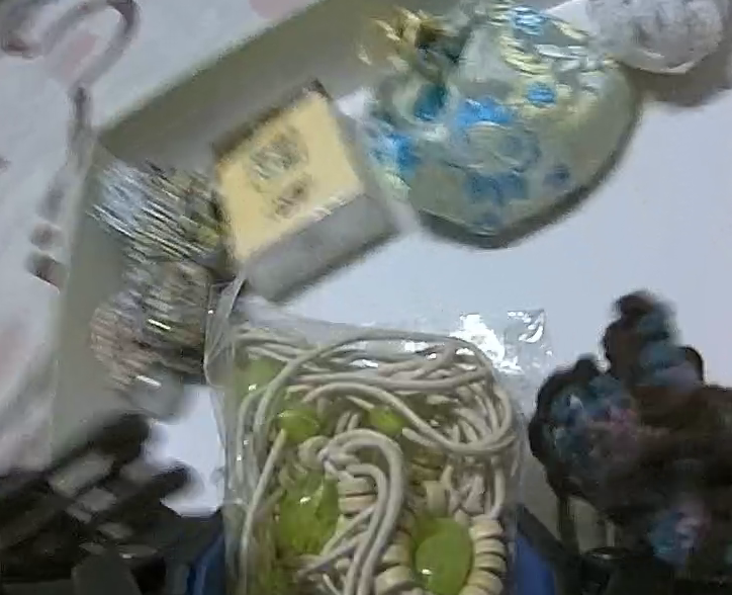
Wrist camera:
Distance of the spot at (25, 123) from the lens in inches? Leave out the unit.

17.5

More than 30 in between the camera and the spot at (53, 210)?

no

Which is at less depth: the spot at (300, 395) or the spot at (568, 274)?

spot at (300, 395)

Give me the range from the camera to the spot at (608, 60). Use inches. Leave out the unit.

9.3

How far away from the viewer does the spot at (730, 337) sit in inches? Leave out the unit.

7.5

need distance the spot at (53, 210) to the spot at (629, 96)
Use inches. Leave out the unit.

11.6

